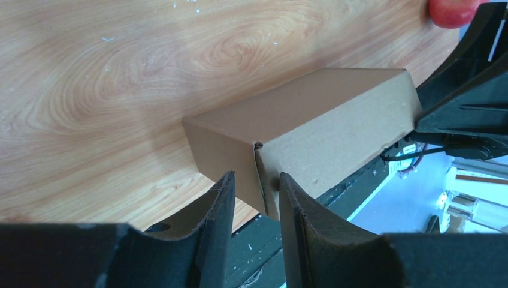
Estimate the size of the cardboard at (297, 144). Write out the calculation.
True size ≈ 19.6 cm
Edge pixels: (208, 177), (419, 101)
Size in pixels = sqrt((419 - 208)^2 + (177 - 101)^2) = 224 px
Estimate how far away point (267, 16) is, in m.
0.234
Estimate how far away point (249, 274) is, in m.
0.290
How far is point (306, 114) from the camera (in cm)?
17.2
